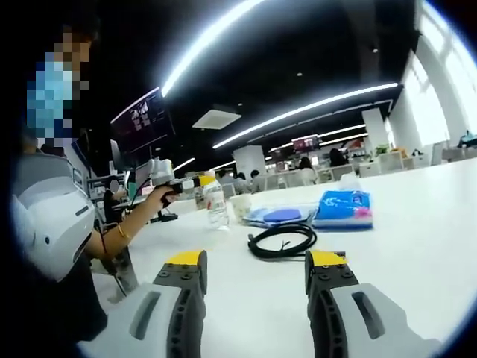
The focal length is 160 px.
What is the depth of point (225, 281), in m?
0.19
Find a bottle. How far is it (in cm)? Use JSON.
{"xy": [216, 205], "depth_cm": 43.9}
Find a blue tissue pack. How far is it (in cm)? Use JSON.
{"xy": [343, 210], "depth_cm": 27.5}
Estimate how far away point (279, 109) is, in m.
3.97
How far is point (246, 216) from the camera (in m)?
0.50
